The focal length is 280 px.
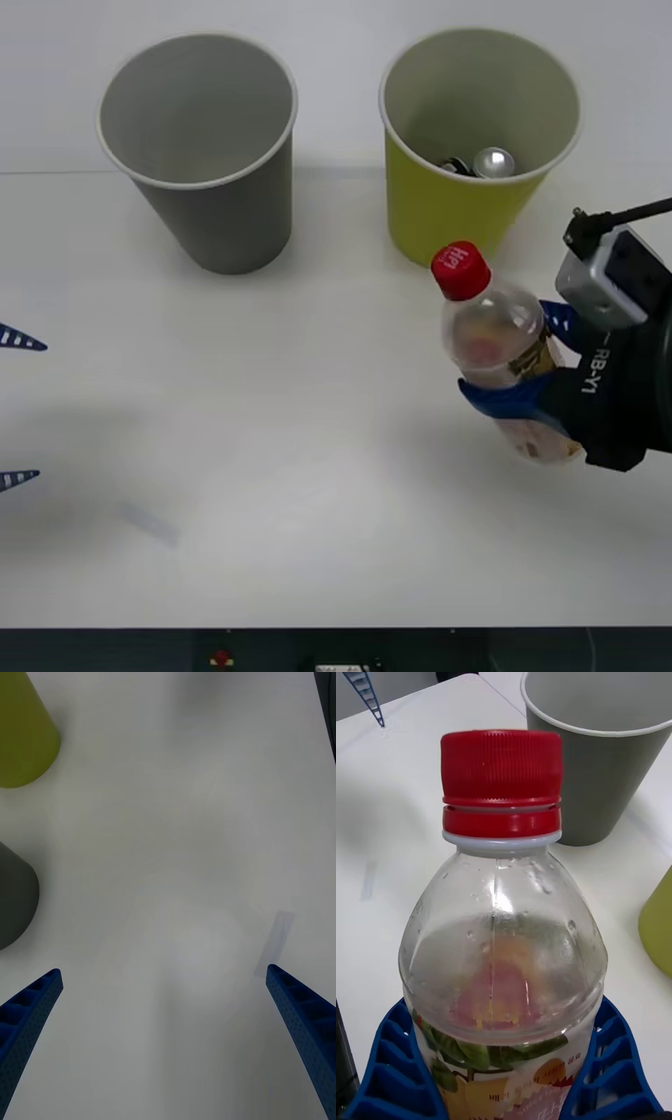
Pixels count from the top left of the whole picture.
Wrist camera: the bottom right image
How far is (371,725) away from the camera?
700 millimetres

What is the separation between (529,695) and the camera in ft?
1.202

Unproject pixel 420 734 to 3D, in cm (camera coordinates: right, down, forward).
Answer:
(-19.9, -40.2, 66.9)

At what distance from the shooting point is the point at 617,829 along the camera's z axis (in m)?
0.510

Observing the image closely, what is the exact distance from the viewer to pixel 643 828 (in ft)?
1.668

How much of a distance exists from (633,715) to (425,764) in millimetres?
425

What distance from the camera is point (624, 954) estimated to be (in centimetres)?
40.7

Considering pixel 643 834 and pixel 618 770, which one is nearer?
pixel 618 770

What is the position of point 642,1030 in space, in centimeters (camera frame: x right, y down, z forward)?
(18.7, 17.5, 36.0)

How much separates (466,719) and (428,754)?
0.151 m

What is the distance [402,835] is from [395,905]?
0.149m

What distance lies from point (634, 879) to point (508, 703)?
1.875 feet

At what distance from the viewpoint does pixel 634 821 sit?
0.516m

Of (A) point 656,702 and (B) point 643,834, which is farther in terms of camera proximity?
(B) point 643,834

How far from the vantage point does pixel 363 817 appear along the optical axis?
553 mm

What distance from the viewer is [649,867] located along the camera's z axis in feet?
1.546

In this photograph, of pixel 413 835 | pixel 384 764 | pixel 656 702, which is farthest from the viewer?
pixel 384 764
